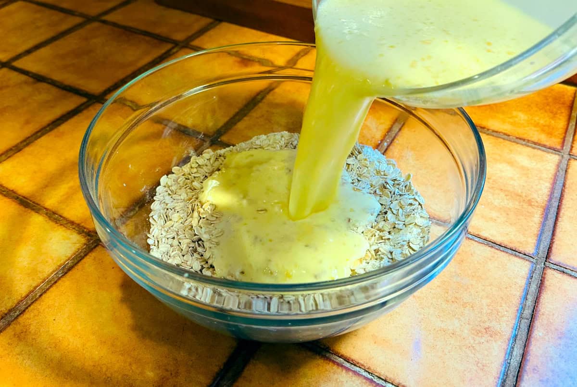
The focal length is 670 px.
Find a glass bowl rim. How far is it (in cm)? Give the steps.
Pixel: (271, 286)
Opposite edges: (81, 188), (467, 220)
Apparent size = sqrt((467 - 81)^2 + (220 - 188)^2) = 387 px
Physical size: about 20.7 cm
Depth = focal length * physical size / apparent size = 670 * 20.7 / 387 = 35.8 cm
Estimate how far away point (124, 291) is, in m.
0.434
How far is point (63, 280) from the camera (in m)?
0.438
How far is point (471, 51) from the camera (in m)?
0.354
